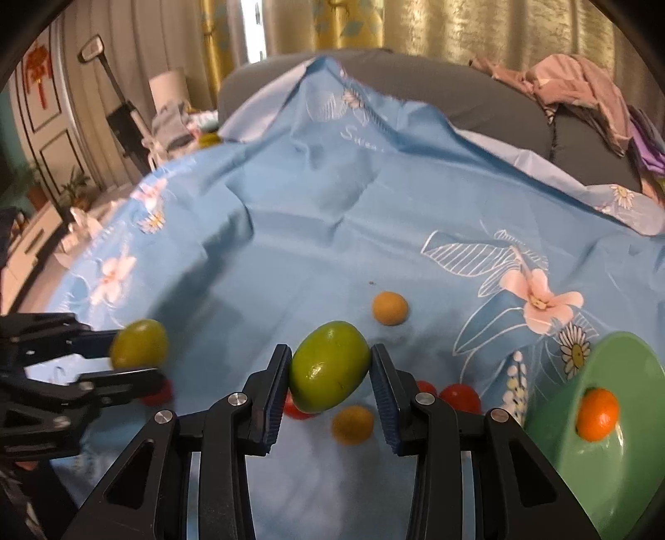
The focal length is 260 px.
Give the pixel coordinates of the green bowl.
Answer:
[603,457]

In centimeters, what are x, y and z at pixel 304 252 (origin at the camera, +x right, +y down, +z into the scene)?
(-2.6, -3.2, 25.1)

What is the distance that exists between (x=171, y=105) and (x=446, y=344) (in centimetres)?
83.5

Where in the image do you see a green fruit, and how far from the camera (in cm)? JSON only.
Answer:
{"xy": [329, 366], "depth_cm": 10.2}

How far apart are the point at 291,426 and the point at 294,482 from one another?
4.0cm

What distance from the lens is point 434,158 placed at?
15.54 inches

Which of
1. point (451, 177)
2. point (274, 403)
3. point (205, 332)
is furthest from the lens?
point (451, 177)

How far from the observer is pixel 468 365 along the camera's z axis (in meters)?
0.161

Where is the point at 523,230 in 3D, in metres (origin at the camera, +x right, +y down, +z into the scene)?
(0.246, -0.070, 0.256)

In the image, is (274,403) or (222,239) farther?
(222,239)

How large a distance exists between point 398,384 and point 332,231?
0.179 m

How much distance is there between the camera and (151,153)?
1.670 ft

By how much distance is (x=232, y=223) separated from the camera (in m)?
0.247

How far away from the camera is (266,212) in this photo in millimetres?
256

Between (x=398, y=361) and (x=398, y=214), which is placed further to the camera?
(x=398, y=214)

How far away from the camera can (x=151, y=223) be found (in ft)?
0.994

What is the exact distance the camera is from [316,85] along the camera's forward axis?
1.263 feet

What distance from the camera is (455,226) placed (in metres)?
0.261

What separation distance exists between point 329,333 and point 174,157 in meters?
0.666
